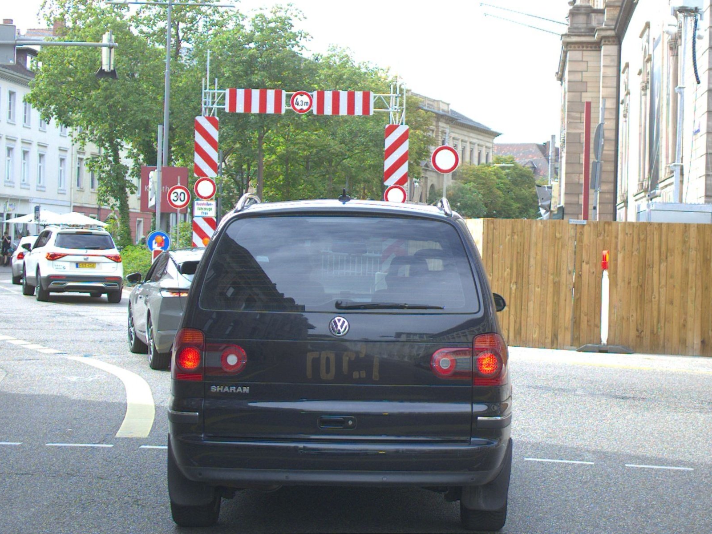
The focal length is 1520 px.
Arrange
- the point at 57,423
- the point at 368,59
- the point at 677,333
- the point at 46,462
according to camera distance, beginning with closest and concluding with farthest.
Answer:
1. the point at 46,462
2. the point at 57,423
3. the point at 677,333
4. the point at 368,59

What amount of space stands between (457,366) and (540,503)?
2.35 m

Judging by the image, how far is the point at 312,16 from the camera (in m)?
57.5

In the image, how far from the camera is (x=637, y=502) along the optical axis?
926cm

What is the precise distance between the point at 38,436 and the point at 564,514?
4.86 meters

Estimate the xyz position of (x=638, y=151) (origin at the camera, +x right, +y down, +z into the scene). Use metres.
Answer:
(9.75, -3.97, 52.54)

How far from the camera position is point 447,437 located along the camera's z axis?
6.99 meters

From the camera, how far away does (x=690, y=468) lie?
35.9ft

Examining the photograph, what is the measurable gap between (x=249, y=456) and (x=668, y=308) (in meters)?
16.9

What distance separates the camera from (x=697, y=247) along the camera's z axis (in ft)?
75.5

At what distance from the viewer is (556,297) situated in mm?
23600

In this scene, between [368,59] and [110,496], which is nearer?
[110,496]

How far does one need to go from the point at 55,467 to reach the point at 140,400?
4.41 metres

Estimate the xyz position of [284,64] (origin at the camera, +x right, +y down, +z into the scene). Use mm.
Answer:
(-2720, -7648, 57948)

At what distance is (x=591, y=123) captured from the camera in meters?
58.2

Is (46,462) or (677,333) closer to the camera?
(46,462)

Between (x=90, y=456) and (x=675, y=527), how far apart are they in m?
4.23

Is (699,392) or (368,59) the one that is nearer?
(699,392)

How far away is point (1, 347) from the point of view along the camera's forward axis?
21565 millimetres

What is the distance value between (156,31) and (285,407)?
177 ft

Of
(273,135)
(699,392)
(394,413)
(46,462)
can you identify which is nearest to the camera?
(394,413)

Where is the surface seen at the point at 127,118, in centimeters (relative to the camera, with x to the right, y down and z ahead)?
(-812, -527, 5443)

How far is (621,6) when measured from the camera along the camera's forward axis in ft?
185
